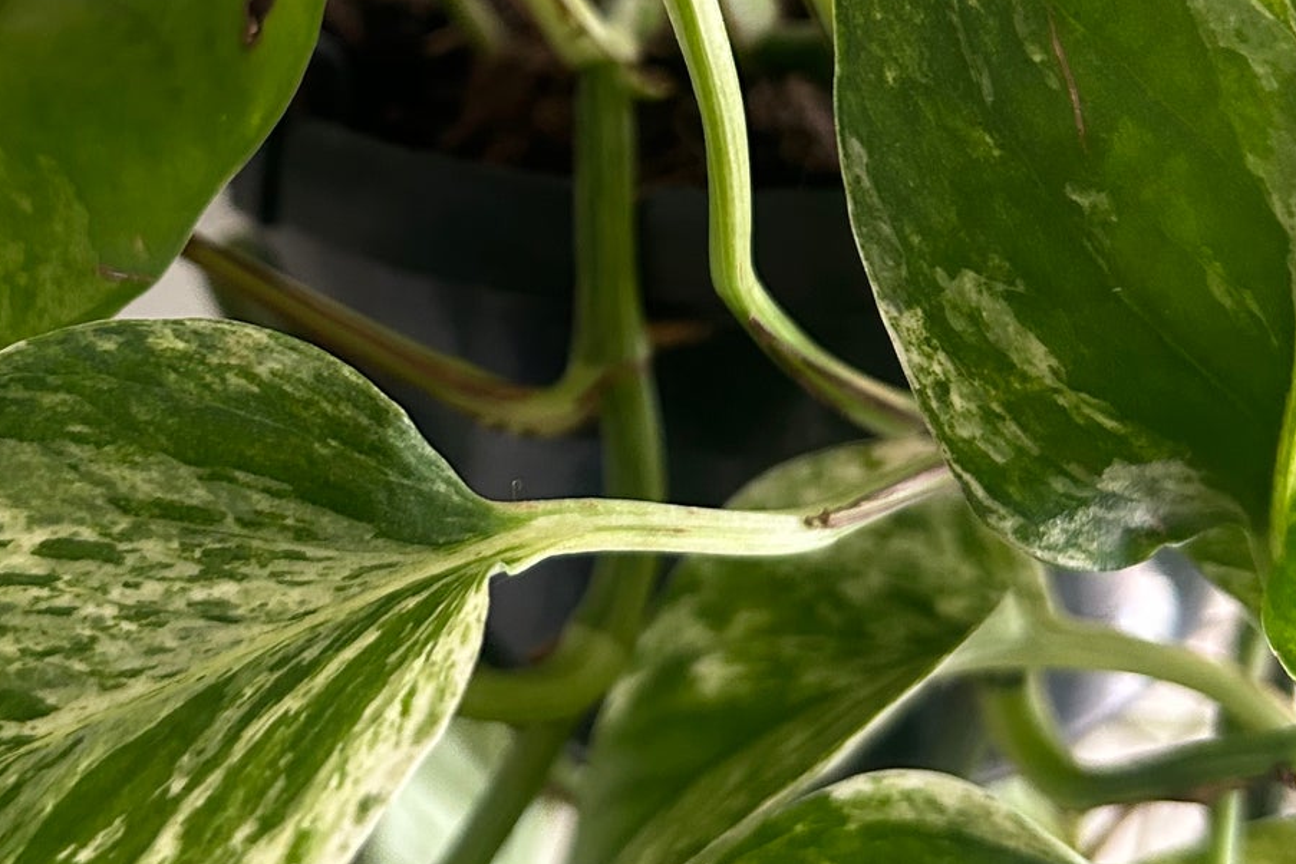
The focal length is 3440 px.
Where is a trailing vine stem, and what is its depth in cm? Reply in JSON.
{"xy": [600, 596], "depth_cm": 46.7}
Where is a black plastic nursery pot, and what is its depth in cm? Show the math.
Position in the image: (520, 312)
Endpoints: (233, 195), (847, 428)
Apparent span = √((847 - 233)² + (428 - 195)²) = 657 px
Physical span ≈ 9.3 cm
Distance = focal length × physical span / apparent span = 3440 × 9.3 / 657 = 48.7 cm
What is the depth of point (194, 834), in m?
0.31
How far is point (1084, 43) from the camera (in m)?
0.32
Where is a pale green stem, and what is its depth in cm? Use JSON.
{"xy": [741, 214], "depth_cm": 35.5}
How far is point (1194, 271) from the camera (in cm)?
33.0
